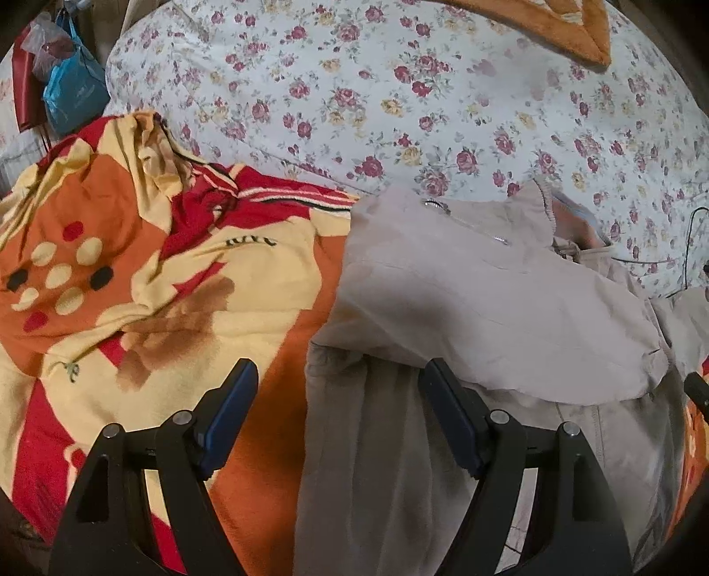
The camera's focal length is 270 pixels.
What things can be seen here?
Beige garment, multicoloured blanket, floral fabric, blue bag, gripper jaws
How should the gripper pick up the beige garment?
Pinch a loose fold of the fabric and lift it slowly so it doesn't snag.
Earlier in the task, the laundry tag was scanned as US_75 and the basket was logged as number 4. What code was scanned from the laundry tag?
The laundry tag was scanned as US_75.
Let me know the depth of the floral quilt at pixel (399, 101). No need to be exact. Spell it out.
two hundred sixty millimetres
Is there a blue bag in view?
Yes, there is a blue bag in view.
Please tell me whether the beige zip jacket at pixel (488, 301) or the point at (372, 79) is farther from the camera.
the point at (372, 79)
